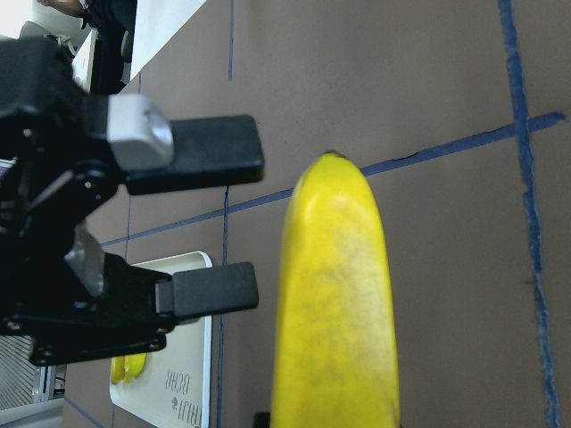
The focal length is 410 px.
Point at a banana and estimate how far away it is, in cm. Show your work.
Pixel: (335, 370)
Edge pixels: (279, 290), (391, 290)
Span in pixels = 391 - 279 = 112 px
Physical span: about 3.3 cm
Depth = focal length * physical span / span in pixels = 410 * 3.3 / 112 = 12.1 cm
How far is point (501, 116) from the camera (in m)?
0.31
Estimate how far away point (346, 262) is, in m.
0.12
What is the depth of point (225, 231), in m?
0.59
